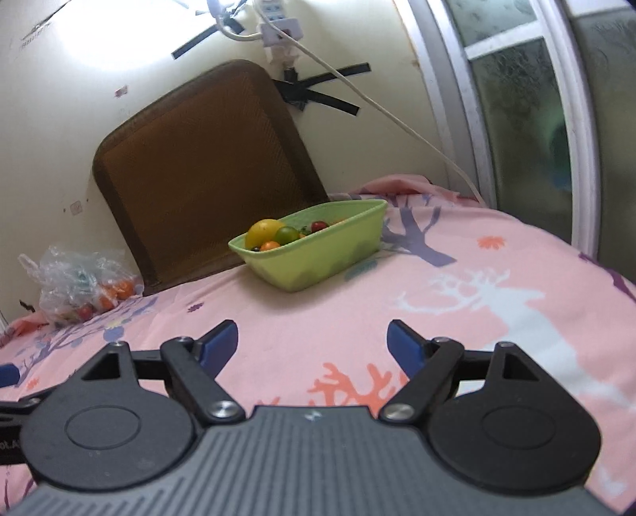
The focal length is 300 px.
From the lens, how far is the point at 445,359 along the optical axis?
0.08m

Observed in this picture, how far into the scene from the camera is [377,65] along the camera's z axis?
45.8 centimetres

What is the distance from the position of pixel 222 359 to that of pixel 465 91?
21.76 inches

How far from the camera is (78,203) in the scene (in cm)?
47.8

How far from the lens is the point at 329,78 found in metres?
0.46

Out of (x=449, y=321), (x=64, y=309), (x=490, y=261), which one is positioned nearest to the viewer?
(x=449, y=321)

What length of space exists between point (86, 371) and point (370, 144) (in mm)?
532

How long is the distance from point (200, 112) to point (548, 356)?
1.802 ft

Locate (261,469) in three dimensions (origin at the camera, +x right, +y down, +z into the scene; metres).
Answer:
(-0.009, 0.036, 0.040)

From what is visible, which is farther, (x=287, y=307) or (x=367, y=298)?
(x=287, y=307)

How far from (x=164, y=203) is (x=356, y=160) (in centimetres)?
35.7

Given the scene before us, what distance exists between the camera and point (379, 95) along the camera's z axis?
0.48 metres

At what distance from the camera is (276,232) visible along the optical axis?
1.229ft

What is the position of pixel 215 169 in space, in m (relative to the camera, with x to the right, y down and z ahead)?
(-0.166, -0.148, 0.476)

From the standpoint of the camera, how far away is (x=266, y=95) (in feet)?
1.46

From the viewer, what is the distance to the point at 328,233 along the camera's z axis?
293mm

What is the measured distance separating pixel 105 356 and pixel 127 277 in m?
0.54

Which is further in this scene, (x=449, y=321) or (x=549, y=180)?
(x=549, y=180)

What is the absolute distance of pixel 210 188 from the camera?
1.594ft

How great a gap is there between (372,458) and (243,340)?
221mm

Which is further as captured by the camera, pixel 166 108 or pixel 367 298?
pixel 166 108

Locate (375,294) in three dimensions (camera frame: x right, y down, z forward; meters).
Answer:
(0.056, 0.034, 0.254)

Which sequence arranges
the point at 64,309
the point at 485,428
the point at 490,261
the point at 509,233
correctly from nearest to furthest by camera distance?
the point at 485,428 → the point at 490,261 → the point at 509,233 → the point at 64,309
